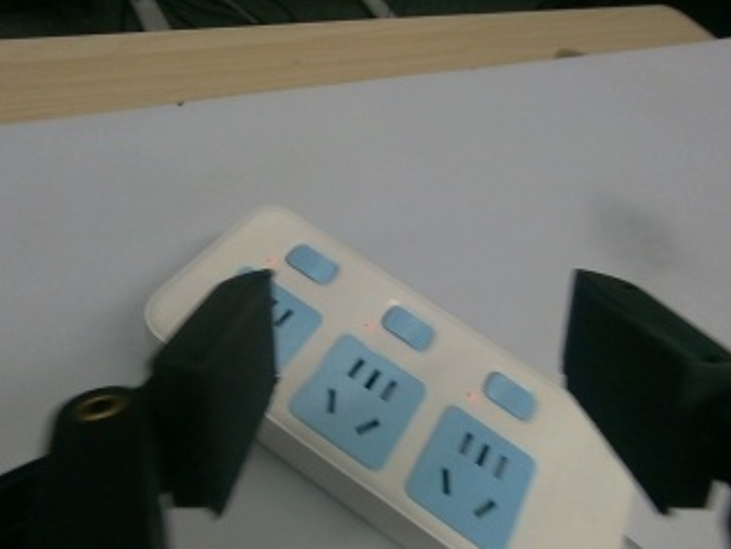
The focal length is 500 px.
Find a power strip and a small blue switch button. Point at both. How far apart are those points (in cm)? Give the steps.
Power strip: pixel (447, 439), depth ≈ 15.7 cm
Small blue switch button: pixel (506, 393), depth ≈ 17.1 cm
Gap across the image ≈ 2.5 cm
Depth gap = 17.1 - 15.7 = 1.4 cm
Distance = √(gap across the image² + depth gap²) = √(2.5² + 1.4²) = 2.9 cm
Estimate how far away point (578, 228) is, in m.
0.277
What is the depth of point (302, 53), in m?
0.345
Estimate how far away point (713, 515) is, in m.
0.196
